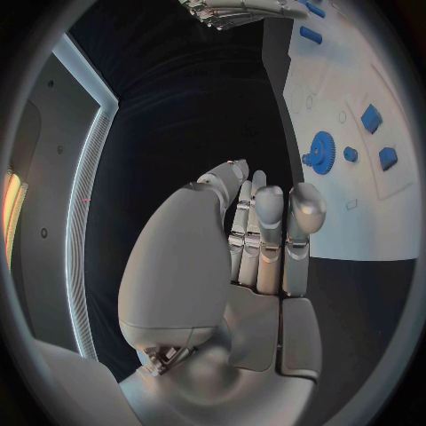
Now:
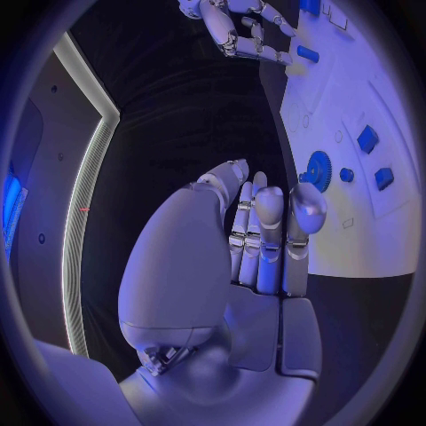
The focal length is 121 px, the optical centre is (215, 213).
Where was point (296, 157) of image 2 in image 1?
[299, 138]
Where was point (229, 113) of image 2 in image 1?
[231, 96]
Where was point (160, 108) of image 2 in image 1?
[159, 93]
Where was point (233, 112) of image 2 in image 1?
[235, 95]
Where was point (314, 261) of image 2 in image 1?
[316, 244]
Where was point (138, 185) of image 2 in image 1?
[139, 171]
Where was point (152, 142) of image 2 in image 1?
[152, 128]
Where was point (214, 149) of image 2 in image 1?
[216, 132]
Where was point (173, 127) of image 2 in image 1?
[174, 111]
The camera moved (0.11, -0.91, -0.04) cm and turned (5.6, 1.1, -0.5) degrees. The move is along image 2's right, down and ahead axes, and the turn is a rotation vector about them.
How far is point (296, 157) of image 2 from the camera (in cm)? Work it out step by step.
In image 1: (299, 138)
Lens distortion: too large to triangulate
Depth by eye ≈ 24.1 cm
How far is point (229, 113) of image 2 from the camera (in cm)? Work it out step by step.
In image 1: (231, 96)
Lens distortion: too large to triangulate
Depth by eye ≈ 75.9 cm
